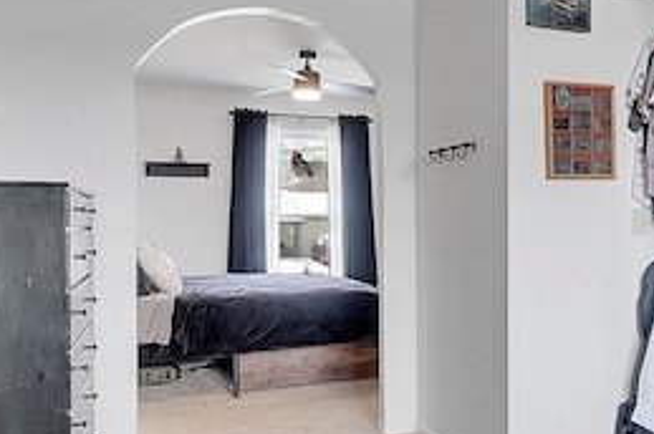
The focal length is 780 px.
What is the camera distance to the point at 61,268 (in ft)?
8.90

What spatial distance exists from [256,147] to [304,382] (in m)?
3.56

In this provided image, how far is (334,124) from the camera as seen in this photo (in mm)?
8488

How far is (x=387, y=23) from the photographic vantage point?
13.2 ft

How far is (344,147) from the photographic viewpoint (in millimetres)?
8359

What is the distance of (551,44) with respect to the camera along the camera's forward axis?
303cm

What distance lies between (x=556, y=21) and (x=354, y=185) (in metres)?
5.36

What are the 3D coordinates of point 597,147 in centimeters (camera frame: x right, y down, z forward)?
(111, -29, 305)

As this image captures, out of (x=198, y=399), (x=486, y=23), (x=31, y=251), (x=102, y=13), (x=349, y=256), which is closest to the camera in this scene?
(x=31, y=251)

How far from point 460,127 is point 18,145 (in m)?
1.88

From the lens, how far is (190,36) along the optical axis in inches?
226

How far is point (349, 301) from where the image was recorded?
5300mm

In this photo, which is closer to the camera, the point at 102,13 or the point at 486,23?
the point at 486,23

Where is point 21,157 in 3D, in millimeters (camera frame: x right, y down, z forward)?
(-1243, -253, 3719)

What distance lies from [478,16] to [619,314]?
1.41 metres

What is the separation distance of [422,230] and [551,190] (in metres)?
1.01

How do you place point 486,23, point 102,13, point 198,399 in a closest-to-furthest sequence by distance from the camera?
point 486,23 < point 102,13 < point 198,399

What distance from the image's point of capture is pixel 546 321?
9.90 feet

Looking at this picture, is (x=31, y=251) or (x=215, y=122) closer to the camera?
(x=31, y=251)

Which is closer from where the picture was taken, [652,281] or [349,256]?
[652,281]

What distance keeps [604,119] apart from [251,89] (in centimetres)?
514

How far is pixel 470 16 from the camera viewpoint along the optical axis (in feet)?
11.1

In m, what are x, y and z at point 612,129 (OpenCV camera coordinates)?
(1.18, -0.36, 3.07)
